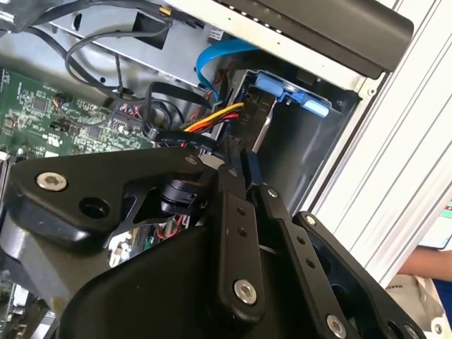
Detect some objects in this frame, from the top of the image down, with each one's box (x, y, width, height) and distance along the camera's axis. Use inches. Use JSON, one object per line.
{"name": "black cable", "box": [65, 25, 104, 74], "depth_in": 7.8}
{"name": "blue flat cable", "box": [196, 39, 61, 62], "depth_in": 6.2}
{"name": "green circuit board", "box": [0, 68, 152, 89], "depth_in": 11.4}
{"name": "blue flat cable", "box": [255, 73, 76, 45], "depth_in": 6.4}
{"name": "black cable", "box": [57, 105, 62, 23], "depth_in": 11.4}

